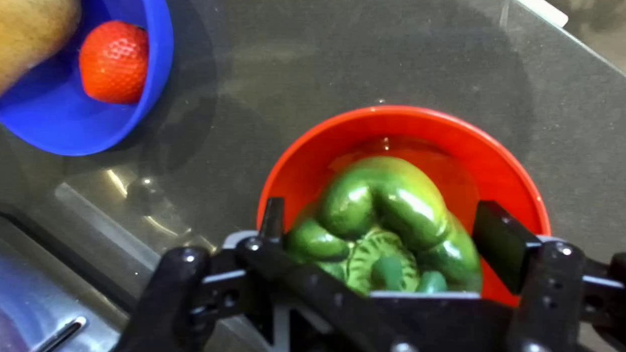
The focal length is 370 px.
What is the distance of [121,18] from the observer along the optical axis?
0.226 m

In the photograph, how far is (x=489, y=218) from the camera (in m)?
0.151

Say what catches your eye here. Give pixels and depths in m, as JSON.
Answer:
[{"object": "small red bowl", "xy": [494, 145], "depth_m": 0.157}, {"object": "green pepper toy", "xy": [389, 194], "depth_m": 0.137}]

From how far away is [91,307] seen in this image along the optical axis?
268 millimetres

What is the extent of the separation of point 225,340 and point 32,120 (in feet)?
0.676

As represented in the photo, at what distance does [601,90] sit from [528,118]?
0.033m

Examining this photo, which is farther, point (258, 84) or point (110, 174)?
point (110, 174)

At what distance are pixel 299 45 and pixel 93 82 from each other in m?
0.109

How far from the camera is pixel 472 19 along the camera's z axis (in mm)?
181

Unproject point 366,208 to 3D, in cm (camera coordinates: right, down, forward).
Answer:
(2.0, 1.2, 13.9)

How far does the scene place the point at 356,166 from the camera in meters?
0.149

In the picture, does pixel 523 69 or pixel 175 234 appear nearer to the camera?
pixel 523 69

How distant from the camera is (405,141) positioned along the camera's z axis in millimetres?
200

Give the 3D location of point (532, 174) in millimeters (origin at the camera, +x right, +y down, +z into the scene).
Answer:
(116, -1, 195)

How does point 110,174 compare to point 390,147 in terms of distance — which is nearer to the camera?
point 390,147

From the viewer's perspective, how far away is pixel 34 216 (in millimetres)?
306

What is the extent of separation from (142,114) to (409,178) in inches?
5.63

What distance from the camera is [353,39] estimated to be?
0.198 meters
